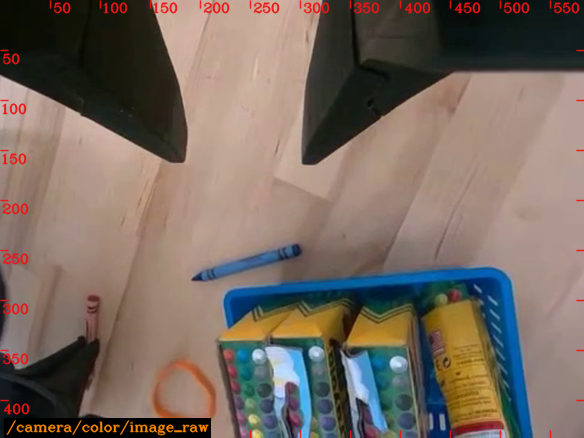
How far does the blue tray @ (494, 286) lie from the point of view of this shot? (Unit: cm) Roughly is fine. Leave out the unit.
20

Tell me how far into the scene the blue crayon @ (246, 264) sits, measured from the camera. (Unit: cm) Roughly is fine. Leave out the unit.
29

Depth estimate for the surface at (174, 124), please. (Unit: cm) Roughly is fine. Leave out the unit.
10

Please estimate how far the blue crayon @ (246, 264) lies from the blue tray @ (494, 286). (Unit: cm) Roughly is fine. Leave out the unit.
16

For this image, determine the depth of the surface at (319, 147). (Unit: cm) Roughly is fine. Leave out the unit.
9

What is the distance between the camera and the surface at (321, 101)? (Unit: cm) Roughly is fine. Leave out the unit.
8

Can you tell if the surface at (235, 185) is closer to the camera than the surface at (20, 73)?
No

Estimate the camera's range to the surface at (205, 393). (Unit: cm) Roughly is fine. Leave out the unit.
32

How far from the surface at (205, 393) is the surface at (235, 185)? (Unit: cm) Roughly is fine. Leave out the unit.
17

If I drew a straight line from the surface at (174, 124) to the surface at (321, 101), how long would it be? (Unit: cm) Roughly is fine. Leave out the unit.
4

